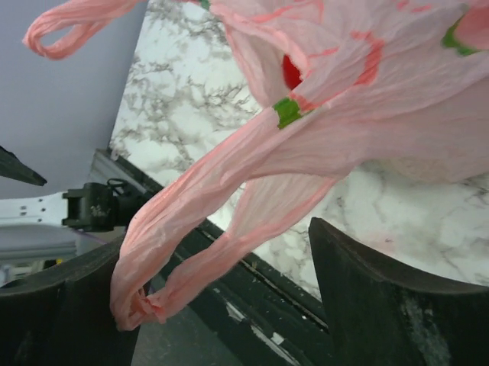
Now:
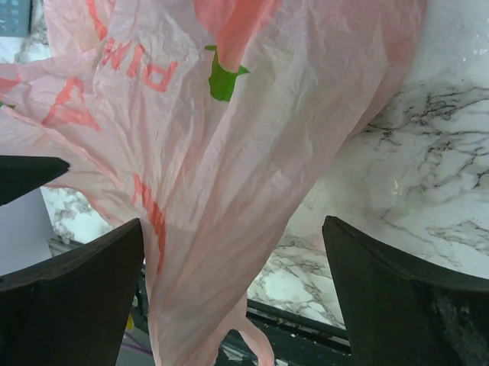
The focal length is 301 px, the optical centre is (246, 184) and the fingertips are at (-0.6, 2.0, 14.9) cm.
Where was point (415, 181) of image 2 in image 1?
[485, 235]
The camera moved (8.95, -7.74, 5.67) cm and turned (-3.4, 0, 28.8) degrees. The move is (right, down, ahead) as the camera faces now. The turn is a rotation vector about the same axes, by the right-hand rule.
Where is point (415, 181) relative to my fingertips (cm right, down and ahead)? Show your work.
In image 1: (485, 235)
Lens distortion: small
Corrected for the turn = (485, 235) rotated by (3.4, 0, -28.8) degrees = (476, 96)
Shift in y = 96 - 181 = -85 px
Pixels from centre = 96 - 184 = -88 px
Depth = (focal length * move down - pixels from centre * move ahead) / shift = (301 * (-7.74) - (-88) * 5.67) / (-85) = (-2329.74 - (-498.96)) / (-85) = -1830.78 / (-85) = 21.5 cm
Right of the camera ~ 12.2 cm
Down from the camera ~ -0.3 cm
Offset = (right, down, depth) - fingertips = (12.2, -0.3, 21.5) - (-0.6, 2.0, 14.9) = (12.8, -2.3, 6.6) cm
Between the fingers? no
